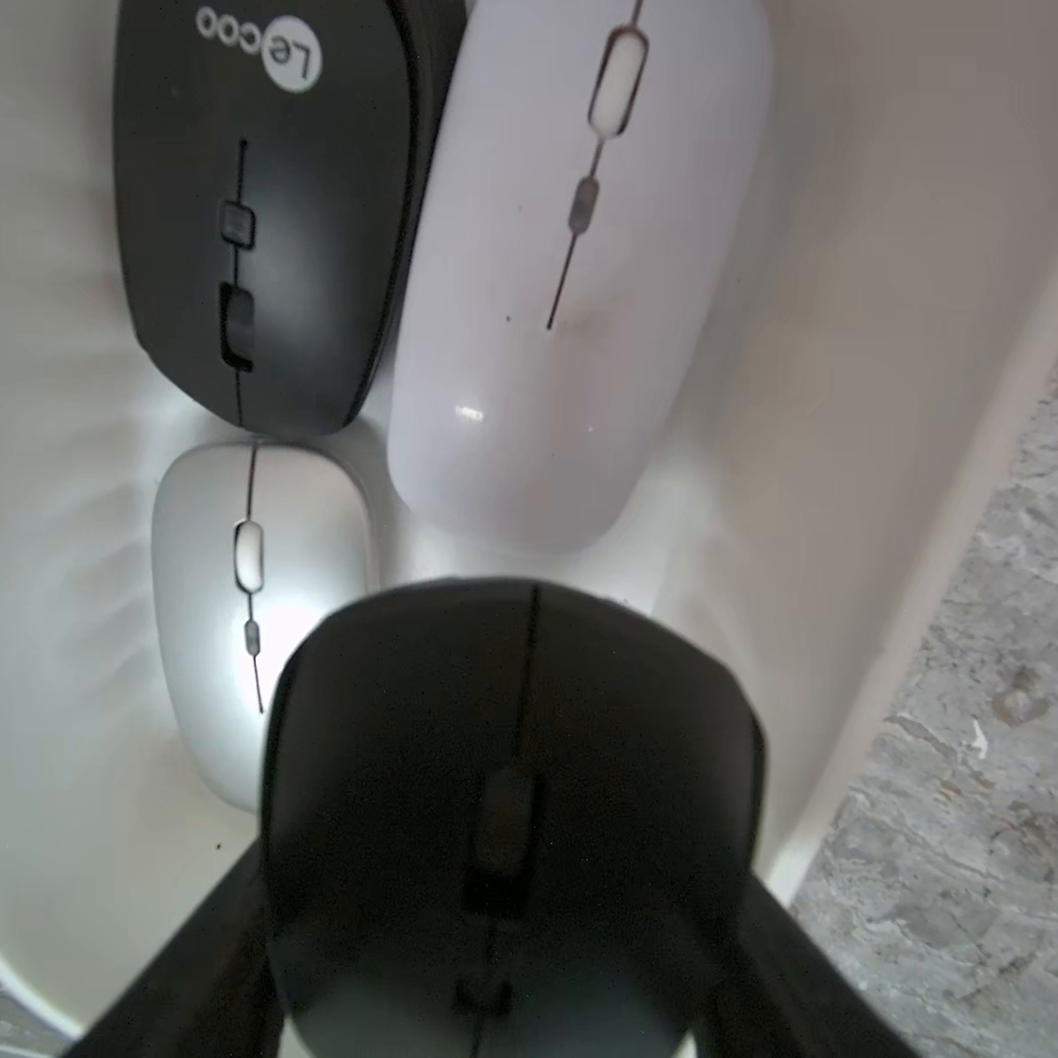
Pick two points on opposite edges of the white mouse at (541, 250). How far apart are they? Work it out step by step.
True size: about 5.5 cm
Edges: (421, 218), (713, 296)
Size in pixels = sqrt((713 - 421)^2 + (296 - 218)^2) = 302 px
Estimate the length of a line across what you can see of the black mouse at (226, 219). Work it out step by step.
True size: about 5.5 cm
Edges: (117, 219), (416, 219)
Size in pixels = 416 - 117 = 299 px
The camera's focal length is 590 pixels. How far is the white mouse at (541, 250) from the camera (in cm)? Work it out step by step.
Distance from the camera = focal length * true size / size in pixels = 590 * 5.5 / 302 = 10.7 cm
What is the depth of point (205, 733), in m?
0.158
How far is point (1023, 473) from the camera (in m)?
0.140
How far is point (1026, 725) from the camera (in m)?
0.163
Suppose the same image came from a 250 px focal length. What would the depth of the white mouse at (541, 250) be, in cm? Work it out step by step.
Distance from the camera = focal length * true size / size in pixels = 250 * 5.5 / 302 = 4.6 cm
